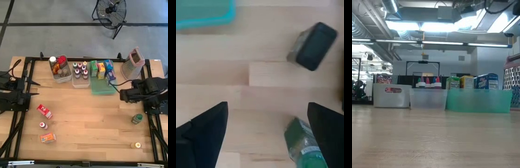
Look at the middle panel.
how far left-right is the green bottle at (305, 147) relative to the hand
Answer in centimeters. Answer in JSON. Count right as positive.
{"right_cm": 5.7}
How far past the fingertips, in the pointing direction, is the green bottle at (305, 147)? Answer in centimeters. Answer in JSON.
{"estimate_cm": 6.5}
